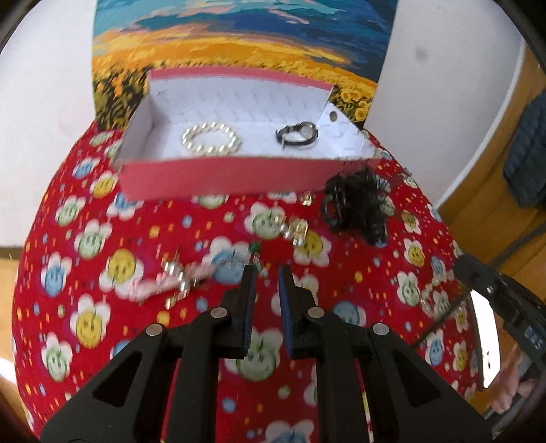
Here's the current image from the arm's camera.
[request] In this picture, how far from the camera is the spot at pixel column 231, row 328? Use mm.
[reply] Its depth is about 75 mm.
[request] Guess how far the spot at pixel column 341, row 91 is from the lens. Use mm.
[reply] That's 314 mm.
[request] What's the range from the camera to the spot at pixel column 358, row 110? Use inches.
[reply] Around 13.7 in.
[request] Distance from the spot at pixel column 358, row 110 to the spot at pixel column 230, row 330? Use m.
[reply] ~0.422 m
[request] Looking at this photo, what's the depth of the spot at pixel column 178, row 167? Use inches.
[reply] The camera is 6.2 in from the spot at pixel column 178, row 167.
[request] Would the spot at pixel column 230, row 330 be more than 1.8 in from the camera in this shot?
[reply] yes
